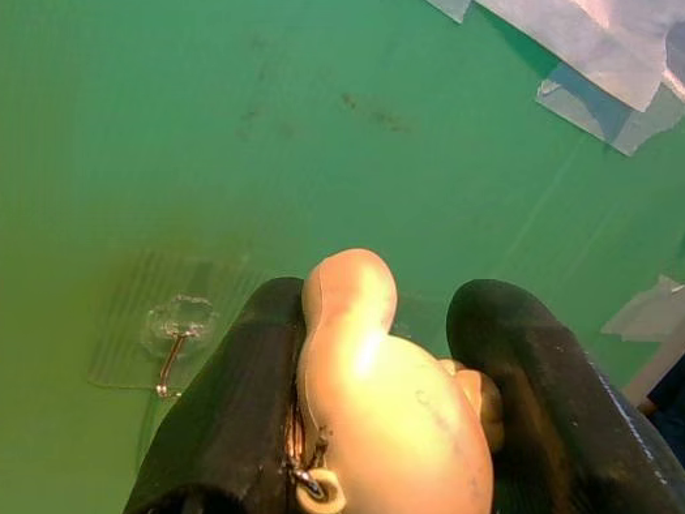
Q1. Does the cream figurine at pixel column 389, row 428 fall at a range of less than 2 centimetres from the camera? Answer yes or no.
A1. no

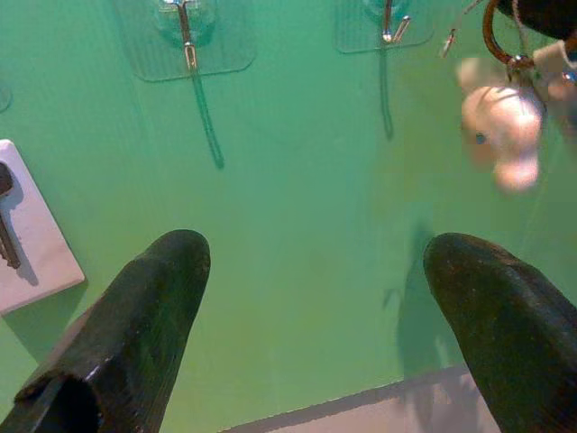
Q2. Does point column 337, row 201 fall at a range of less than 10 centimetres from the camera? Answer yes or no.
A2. no

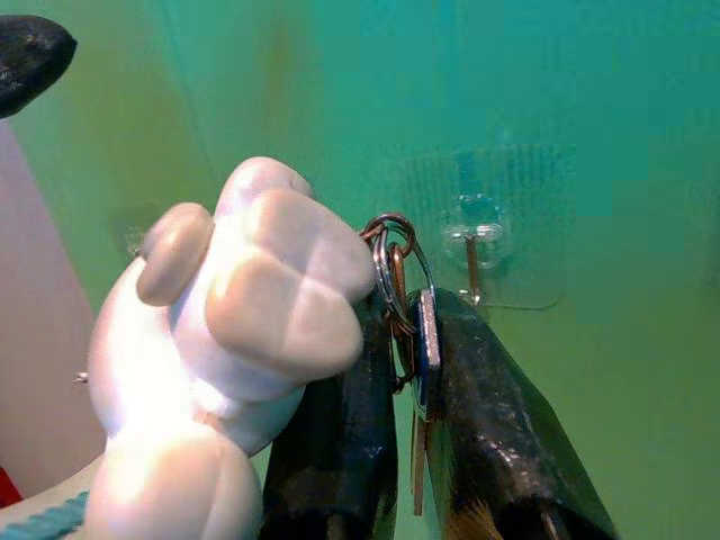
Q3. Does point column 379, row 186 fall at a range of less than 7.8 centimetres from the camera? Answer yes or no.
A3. no

